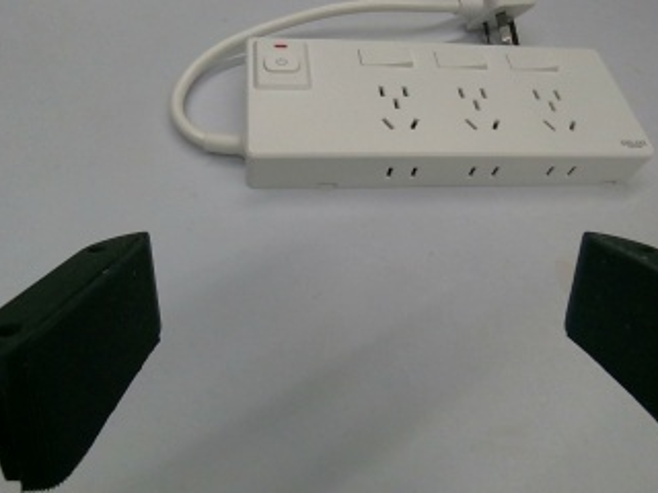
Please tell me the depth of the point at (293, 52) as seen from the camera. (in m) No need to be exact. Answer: 0.24 metres
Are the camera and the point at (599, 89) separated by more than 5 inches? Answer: yes
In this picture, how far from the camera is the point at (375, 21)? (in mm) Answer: 302 millimetres
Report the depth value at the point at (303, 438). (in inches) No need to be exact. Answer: 7 inches
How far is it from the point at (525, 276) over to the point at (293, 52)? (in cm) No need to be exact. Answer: 17 centimetres
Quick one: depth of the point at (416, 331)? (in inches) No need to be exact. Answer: 8 inches
